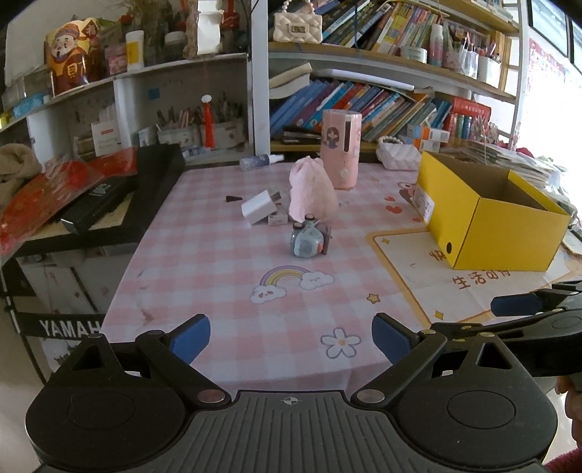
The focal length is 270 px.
<question>Say the depth of the pink cylinder @ <340, 149>.
A: 20.4 inches
B: 11.1 inches
C: 37.4 inches</question>
<answer>A</answer>
<question>Report the point-to-point distance between the spot at pixel <106, 191> and the little grey-blue toy @ <308, 241>.
A: 16.4 inches
B: 27.5 inches
C: 46.4 inches</question>
<answer>A</answer>
<question>Estimate how far from the lens the white charger @ <259, 208> is.
A: 4.2 inches
B: 8.4 inches
C: 16.7 inches</question>
<answer>C</answer>
<question>If I'm looking through this camera, how far away is the yellow box @ <509, 226>?
A: 17.9 inches
B: 27.1 inches
C: 11.8 inches</question>
<answer>C</answer>
<question>Distance of the pink checked tablecloth @ <218, 262> from the lens?
A: 14.3 inches
B: 7.6 inches
C: 27.0 inches
D: 51.1 inches</question>
<answer>A</answer>
